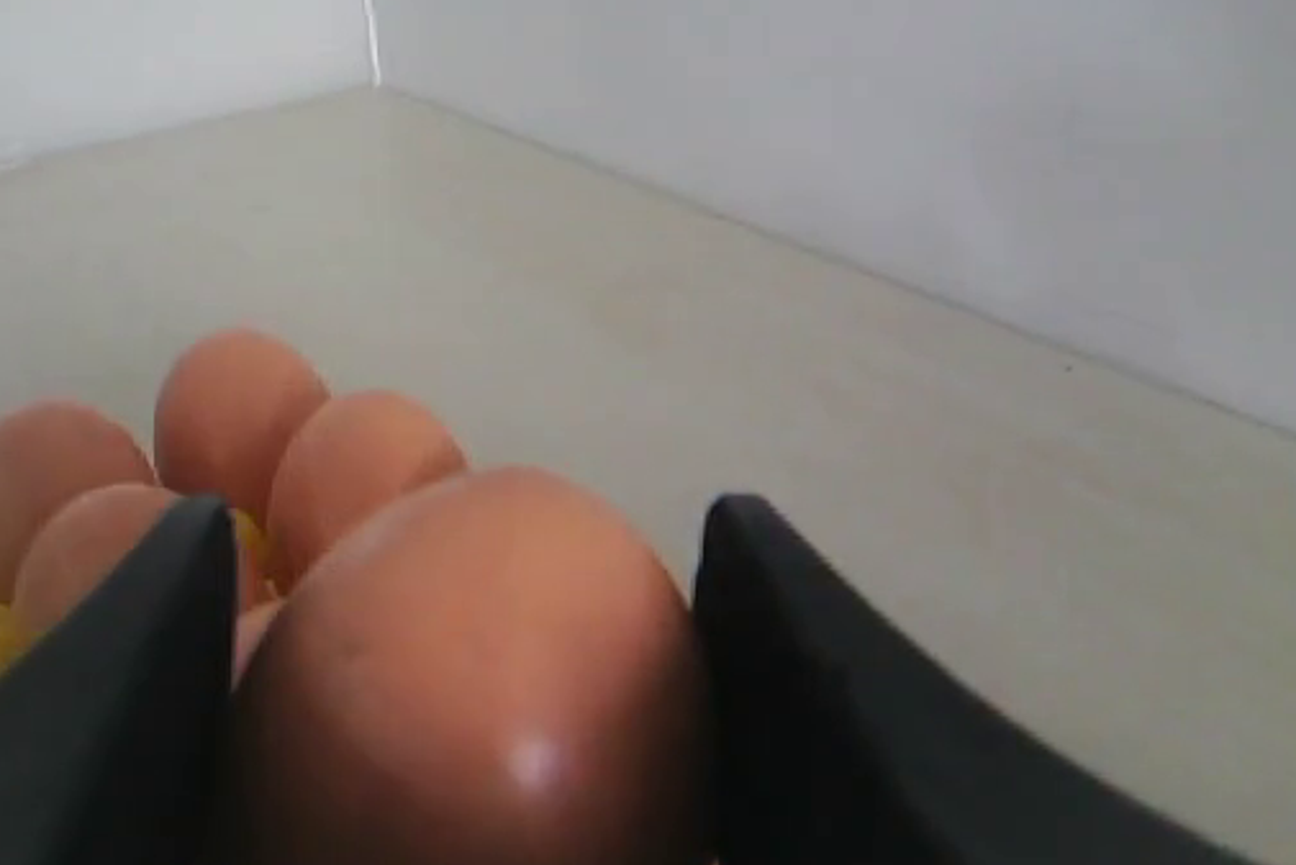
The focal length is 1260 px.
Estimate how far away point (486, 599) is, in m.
0.099
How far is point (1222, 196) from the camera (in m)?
0.341
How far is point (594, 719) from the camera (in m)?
0.094
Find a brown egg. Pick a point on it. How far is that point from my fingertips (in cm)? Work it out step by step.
Where the fingertips would meet: pixel (472, 586), depth ≈ 12.0 cm
Brown egg: pixel (473, 702), depth ≈ 9.3 cm
Forward = object depth − fingertip depth = 9.3 − 12.0 = -2.7 cm
Right of the fingertips ≈ 0.0 cm
Down from the fingertips ≈ 0.1 cm
Distance = √(forward² + right² + down²) = √((-2.7)² + 0.0² + 0.1²) = 2.7 cm
